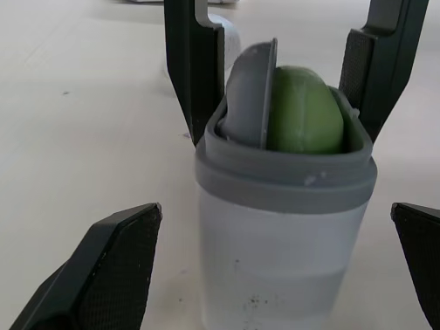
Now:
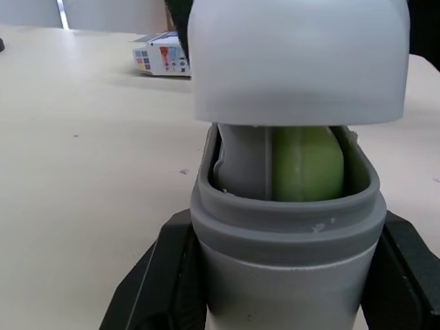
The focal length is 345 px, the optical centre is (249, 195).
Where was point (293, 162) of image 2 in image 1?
moved
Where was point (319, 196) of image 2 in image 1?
on the gripper
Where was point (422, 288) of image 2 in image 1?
on the gripper
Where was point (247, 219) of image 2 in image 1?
moved
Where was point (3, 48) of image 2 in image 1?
out of view
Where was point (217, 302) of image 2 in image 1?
on the gripper
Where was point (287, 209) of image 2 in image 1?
moved
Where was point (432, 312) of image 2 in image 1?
on the gripper
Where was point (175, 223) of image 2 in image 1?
on the gripper
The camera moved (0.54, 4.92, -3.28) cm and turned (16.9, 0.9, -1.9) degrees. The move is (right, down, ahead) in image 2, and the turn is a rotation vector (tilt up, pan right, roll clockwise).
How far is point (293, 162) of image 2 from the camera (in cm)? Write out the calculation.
In image 1: it moved, so can't triangulate
Depth ≈ 6.7 cm
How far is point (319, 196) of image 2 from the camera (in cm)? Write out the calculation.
In image 1: it moves with the camera, so can't triangulate
Depth ≈ 7.0 cm
